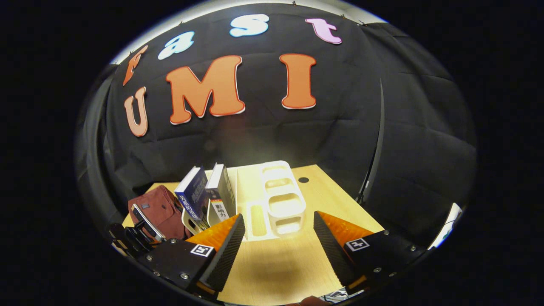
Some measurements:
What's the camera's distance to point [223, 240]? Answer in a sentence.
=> I'd estimate 8.6 centimetres.
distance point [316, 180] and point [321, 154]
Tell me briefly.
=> Roughly 19.5 centimetres.
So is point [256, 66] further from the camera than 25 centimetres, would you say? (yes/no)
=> Yes
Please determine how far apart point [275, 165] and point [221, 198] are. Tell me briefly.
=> Approximately 23.3 centimetres.
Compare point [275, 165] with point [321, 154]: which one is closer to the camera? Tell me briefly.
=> Should be point [275, 165].
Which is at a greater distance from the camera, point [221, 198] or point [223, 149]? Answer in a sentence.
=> That's point [223, 149].
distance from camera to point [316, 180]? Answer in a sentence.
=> I'd say 66.7 centimetres.
